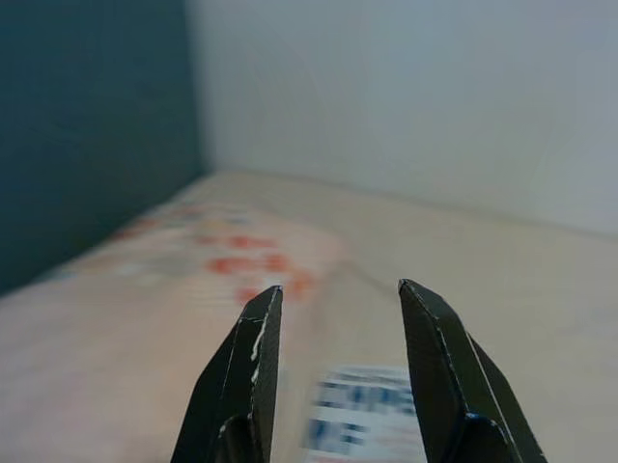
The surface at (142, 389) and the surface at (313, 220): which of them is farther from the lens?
the surface at (313, 220)
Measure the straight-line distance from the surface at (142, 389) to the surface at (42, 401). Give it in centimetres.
8.1 centimeters
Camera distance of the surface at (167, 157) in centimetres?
89.5 centimeters
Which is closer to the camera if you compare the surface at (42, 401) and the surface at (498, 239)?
the surface at (42, 401)
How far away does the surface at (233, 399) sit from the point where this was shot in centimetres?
7.2 centimeters
